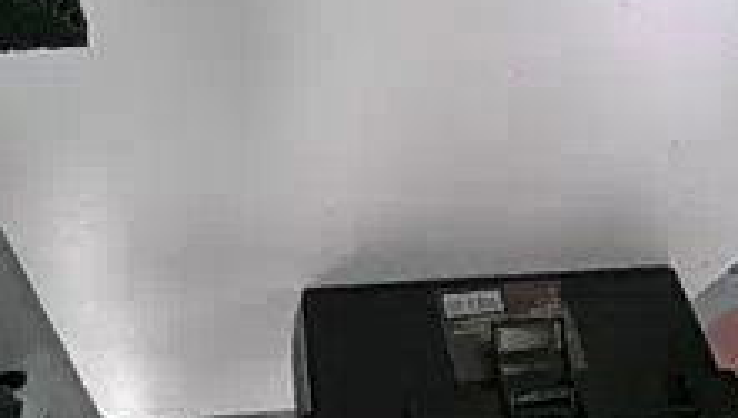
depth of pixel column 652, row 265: 24.8 inches
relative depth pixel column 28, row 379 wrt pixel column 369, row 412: 74.3 inches
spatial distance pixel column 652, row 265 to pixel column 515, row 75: 12.4 inches
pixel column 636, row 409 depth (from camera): 21.4 inches
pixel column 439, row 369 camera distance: 21.3 inches
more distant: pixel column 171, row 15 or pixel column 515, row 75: Pixel column 515, row 75
